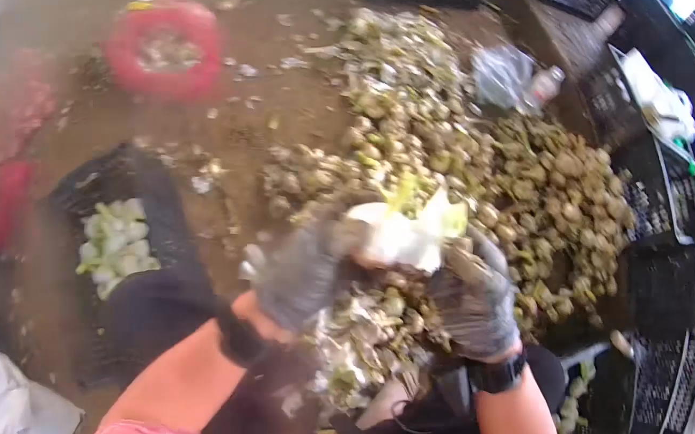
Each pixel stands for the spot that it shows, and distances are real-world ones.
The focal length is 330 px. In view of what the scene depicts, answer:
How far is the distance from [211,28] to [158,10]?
0.689ft

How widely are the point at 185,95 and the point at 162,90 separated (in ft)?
0.250

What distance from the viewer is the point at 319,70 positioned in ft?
2.731

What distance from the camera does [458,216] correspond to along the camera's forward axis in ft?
0.879

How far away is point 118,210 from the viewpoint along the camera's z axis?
0.608 meters

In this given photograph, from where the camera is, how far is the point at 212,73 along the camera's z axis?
0.786m

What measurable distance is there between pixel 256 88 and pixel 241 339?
72.1 cm

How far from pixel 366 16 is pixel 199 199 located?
703 millimetres

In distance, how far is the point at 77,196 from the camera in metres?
0.526

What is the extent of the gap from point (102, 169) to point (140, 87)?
352 mm

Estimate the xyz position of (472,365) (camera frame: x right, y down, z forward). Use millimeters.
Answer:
(119, 131, 266)

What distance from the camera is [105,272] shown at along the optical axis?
539 mm

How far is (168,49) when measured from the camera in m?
0.748

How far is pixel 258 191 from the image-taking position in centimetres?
72.3

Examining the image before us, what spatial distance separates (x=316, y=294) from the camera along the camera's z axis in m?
0.262

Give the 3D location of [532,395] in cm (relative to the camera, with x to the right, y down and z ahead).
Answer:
(20.0, 17.5, 26.7)

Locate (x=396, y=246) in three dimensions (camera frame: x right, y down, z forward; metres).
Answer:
(0.039, 0.023, 0.262)
